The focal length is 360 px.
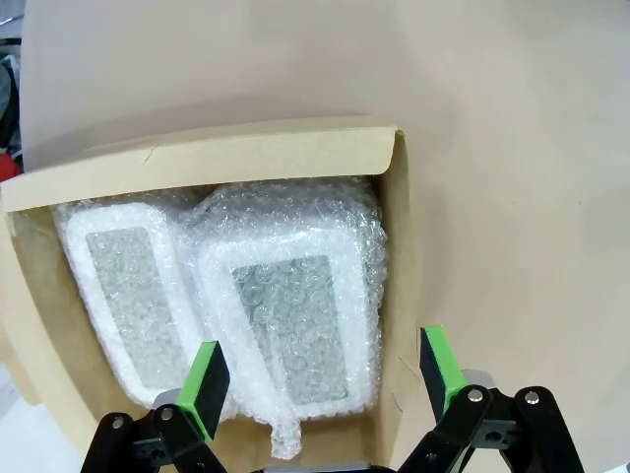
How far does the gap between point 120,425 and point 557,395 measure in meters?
0.363

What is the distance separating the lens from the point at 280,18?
0.548 feet

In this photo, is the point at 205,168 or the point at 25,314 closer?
the point at 205,168

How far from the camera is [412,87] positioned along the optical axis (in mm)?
180

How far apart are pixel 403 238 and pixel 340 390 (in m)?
0.099

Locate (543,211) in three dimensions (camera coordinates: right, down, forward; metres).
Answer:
(0.149, -0.020, 0.203)

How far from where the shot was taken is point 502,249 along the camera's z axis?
21.6 cm

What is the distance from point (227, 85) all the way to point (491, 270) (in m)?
0.202

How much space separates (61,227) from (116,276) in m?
0.042

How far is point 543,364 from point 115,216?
334 millimetres

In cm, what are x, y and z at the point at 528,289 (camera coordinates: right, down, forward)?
(15.2, 3.4, 22.6)

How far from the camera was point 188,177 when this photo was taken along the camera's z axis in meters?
0.111

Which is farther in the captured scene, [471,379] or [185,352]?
[185,352]

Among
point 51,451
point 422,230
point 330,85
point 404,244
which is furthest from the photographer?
point 51,451

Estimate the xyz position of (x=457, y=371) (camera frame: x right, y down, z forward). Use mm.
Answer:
(45, 41, 104)

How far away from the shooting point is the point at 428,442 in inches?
2.93

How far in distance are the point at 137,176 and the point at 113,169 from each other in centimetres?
1.1

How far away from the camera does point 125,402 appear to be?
21.5 centimetres

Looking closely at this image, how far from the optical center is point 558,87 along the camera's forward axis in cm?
17.0

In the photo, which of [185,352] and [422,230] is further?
[422,230]

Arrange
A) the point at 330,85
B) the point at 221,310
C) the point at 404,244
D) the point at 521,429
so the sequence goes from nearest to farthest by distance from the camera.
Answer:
1. the point at 521,429
2. the point at 404,244
3. the point at 221,310
4. the point at 330,85

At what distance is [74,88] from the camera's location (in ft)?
0.596

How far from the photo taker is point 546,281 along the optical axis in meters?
0.223
